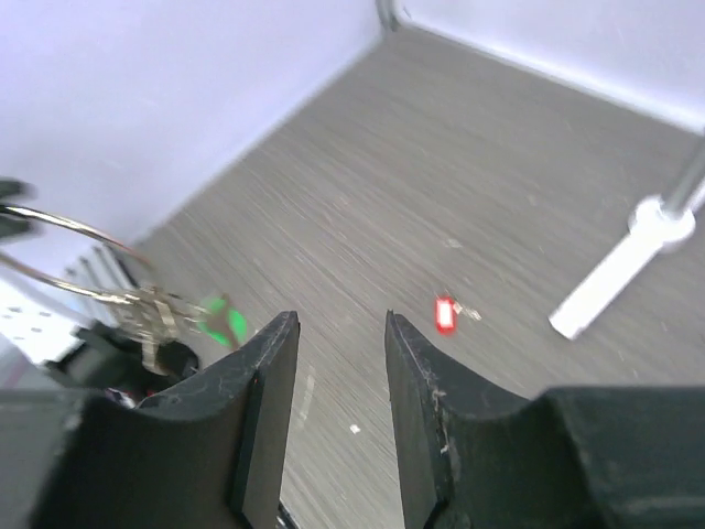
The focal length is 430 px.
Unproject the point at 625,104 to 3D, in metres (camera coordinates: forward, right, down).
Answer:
(0.621, 0.404, -0.240)

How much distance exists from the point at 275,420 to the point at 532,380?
1.452 feet

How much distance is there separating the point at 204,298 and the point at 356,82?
1.602ft

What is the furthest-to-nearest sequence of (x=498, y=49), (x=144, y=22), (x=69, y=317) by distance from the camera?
(x=498, y=49)
(x=144, y=22)
(x=69, y=317)

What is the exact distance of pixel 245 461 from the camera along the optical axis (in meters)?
0.07

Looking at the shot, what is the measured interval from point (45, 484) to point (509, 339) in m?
0.52

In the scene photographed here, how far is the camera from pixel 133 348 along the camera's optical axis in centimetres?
52.5

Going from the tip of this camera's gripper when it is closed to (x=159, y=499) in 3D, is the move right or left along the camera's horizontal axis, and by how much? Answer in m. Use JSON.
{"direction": "left", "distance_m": 0.019}

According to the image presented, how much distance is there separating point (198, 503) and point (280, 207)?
0.67 meters

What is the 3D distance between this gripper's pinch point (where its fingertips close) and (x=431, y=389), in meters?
0.07

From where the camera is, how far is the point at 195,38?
0.69m

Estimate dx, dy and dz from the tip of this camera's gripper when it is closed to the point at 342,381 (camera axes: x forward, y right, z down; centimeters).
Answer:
(38.6, -0.3, 12.1)

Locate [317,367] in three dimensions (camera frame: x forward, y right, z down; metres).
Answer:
(0.554, -0.037, 0.125)

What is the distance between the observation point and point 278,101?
857 millimetres

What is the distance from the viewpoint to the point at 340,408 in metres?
0.52

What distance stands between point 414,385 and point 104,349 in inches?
19.77

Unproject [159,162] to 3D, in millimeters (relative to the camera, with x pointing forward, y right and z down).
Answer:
(774, -337, -192)

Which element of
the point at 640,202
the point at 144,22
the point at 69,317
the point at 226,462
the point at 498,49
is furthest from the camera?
the point at 498,49

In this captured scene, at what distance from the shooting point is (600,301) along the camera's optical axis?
1.554ft

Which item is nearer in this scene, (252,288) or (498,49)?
(252,288)

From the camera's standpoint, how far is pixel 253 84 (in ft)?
2.64

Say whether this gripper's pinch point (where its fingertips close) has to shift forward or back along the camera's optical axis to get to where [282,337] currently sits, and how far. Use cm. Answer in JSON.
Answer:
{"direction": "back", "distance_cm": 3.4}

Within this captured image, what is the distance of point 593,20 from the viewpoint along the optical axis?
0.60 metres

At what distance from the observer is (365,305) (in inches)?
22.74

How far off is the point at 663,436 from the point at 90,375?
0.56 meters

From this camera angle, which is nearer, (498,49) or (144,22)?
(144,22)

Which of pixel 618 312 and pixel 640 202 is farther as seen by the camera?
pixel 640 202
